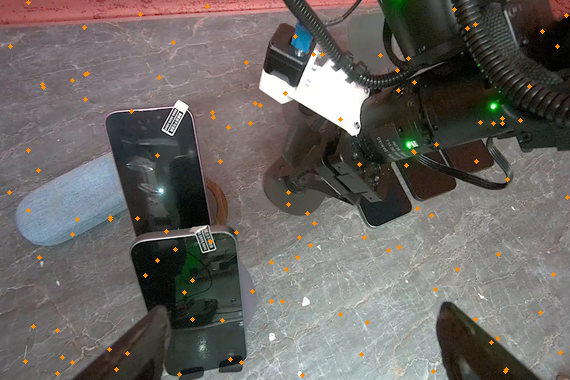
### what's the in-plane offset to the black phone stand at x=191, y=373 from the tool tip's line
Left: 0.099 meters, down: 0.180 meters

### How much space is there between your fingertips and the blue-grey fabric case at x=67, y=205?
Approx. 0.323 meters

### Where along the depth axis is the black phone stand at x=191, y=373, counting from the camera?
Approx. 0.245 meters

